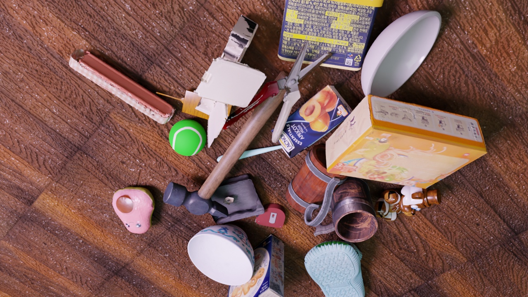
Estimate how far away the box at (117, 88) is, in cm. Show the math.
Endpoints: (71, 54), (170, 118)
Real size ≈ 20.1 cm
Apparent size = √((170 - 71)² + (118 - 54)²) = 118 px
Focal length ≈ 380 px
Depth = focal length × real size / apparent size = 380 × 20.1 / 118 = 64.7 cm
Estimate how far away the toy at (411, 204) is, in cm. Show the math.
Endpoints: (374, 209), (439, 192)
Real size ≈ 12.5 cm
Apparent size = √((439 - 374)² + (209 - 192)²) = 67 px
Depth = focal length × real size / apparent size = 380 × 12.5 / 67 = 70.9 cm
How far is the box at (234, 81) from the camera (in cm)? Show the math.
Endpoints: (242, 16), (208, 146)
Real size ≈ 19.8 cm
Apparent size = √((242 - 208)² + (146 - 16)²) = 134 px
Depth = focal length × real size / apparent size = 380 × 19.8 / 134 = 56.1 cm
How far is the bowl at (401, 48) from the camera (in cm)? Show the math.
Endpoints: (430, 10), (366, 95)
Real size ≈ 15.7 cm
Apparent size = √((430 - 366)² + (95 - 10)²) = 106 px
Depth = focal length × real size / apparent size = 380 × 15.7 / 106 = 56.3 cm
